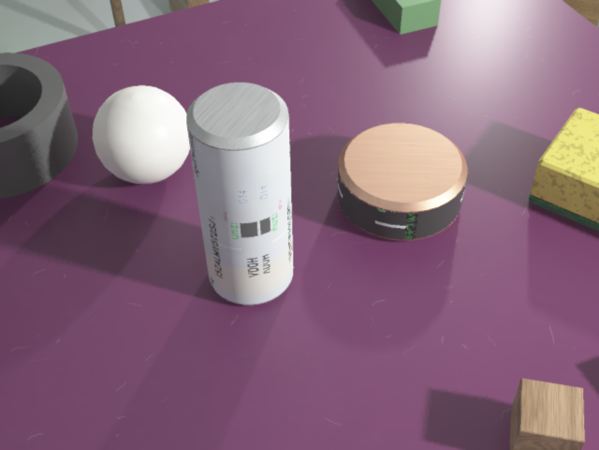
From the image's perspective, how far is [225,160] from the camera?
0.413 meters

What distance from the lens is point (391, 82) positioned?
0.653m

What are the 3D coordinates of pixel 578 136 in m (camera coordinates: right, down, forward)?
(0.187, -0.059, 0.549)

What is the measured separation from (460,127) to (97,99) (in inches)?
11.10

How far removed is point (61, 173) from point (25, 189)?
0.028m

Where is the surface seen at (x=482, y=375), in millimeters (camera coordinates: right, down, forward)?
(104, 86, 467)

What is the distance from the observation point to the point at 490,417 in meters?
0.449

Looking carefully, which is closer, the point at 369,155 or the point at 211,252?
the point at 211,252

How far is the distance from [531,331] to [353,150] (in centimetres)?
16.3

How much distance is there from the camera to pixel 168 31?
707 millimetres

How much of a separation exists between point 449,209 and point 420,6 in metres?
0.235

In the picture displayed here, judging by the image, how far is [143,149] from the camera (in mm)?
533

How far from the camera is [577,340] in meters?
0.482

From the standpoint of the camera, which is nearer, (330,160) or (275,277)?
(275,277)

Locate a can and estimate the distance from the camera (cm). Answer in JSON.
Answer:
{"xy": [401, 181], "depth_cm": 52.6}

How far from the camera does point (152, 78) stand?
662 millimetres

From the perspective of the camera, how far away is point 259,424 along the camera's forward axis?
448 millimetres

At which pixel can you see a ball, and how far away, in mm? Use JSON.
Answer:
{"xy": [141, 134], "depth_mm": 530}

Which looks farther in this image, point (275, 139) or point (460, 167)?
point (460, 167)
